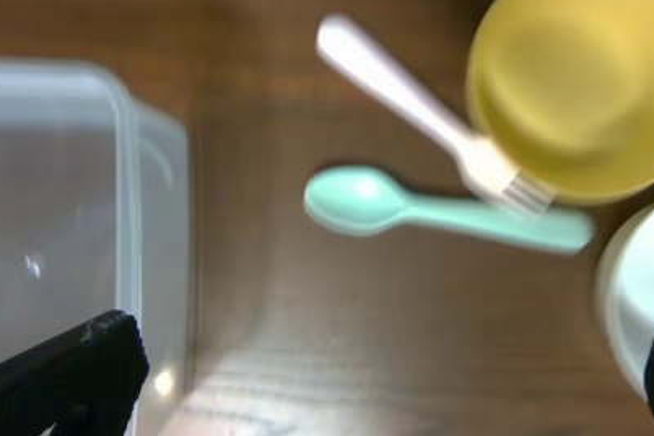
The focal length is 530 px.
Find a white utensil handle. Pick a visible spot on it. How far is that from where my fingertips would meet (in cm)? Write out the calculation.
Where the fingertips would meet: pixel (386, 362), depth ≈ 9.5 cm
White utensil handle: pixel (350, 51), depth ≈ 29.7 cm
Ahead = object depth − fingertip depth = 29.7 − 9.5 = 20.2 cm
Right of the fingertips ≈ -2.0 cm
Down from the fingertips ≈ -10.1 cm
Total distance = √(ahead² + right² + down²) = √(20.2² + (-2.0)² + (-10.1)²) = 22.7 cm
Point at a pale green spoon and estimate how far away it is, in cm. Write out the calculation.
Pixel: (357, 202)
Edges: (304, 196), (590, 220)
Span in the image = √((590 − 304)² + (220 − 196)²) = 287 px
Actual span ≈ 15.8 cm
Distance = focal length × actual span ÷ span in the image = 530 × 15.8 ÷ 287 = 29.2 cm
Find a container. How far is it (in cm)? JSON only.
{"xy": [31, 184], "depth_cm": 29.4}
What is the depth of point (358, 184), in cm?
28.9
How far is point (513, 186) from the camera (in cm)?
29.4
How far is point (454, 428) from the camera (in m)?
0.296
